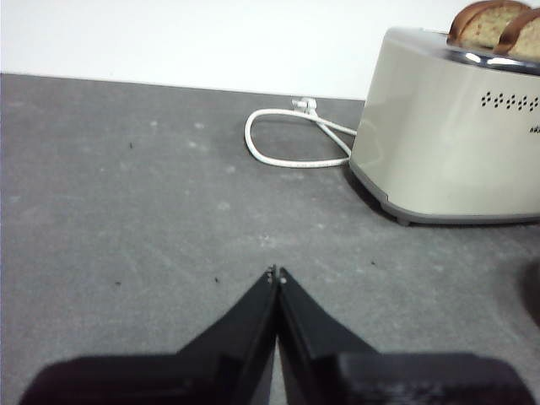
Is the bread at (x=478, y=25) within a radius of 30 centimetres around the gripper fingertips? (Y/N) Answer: N
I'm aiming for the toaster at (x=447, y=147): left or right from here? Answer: right
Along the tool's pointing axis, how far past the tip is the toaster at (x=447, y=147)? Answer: 0.242 metres
